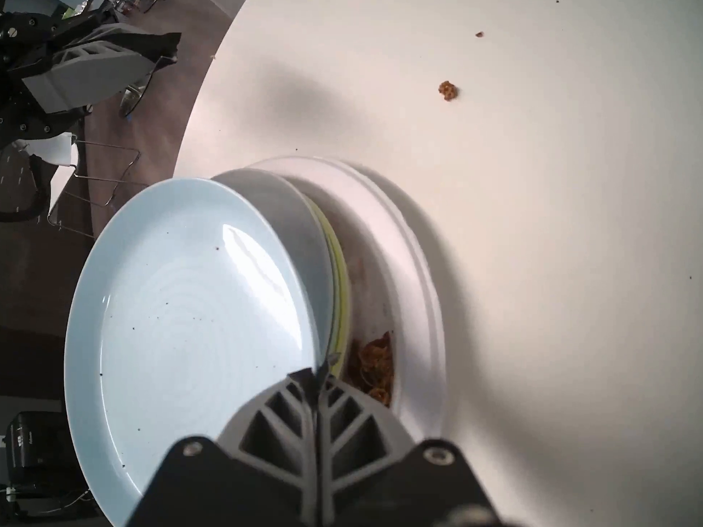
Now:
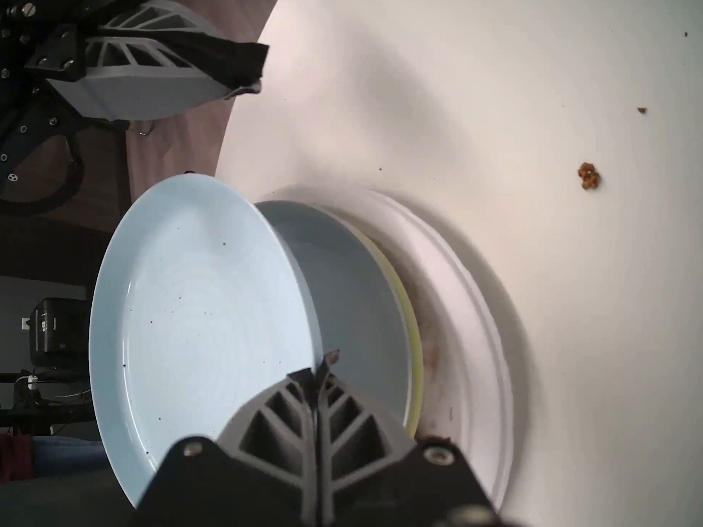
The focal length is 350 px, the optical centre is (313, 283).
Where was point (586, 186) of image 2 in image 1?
[447, 98]
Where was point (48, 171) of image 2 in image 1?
[18, 284]
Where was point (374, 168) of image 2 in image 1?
[291, 152]
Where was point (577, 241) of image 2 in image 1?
[451, 138]
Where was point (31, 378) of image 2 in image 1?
[9, 490]
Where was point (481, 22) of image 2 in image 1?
[355, 30]
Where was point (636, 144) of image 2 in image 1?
[479, 59]
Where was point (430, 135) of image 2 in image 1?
[329, 114]
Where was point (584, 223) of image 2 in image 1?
[453, 125]
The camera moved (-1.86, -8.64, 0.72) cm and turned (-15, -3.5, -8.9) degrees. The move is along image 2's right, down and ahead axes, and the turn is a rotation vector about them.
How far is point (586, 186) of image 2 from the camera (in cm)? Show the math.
Match in image 1: (447, 98)
Lens distortion: too large to triangulate
Estimated depth ≈ 13.7 cm
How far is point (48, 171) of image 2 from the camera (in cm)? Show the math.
Match in image 1: (18, 284)
Lens distortion: too large to triangulate
Estimated depth ≈ 180.5 cm
